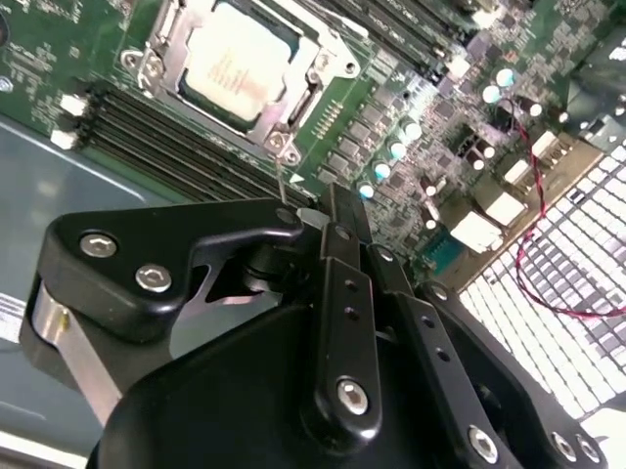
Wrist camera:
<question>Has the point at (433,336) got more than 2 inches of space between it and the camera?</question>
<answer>yes</answer>
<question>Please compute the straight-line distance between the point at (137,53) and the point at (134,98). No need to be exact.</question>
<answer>about 1 inch</answer>
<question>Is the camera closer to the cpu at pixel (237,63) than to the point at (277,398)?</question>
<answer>no</answer>
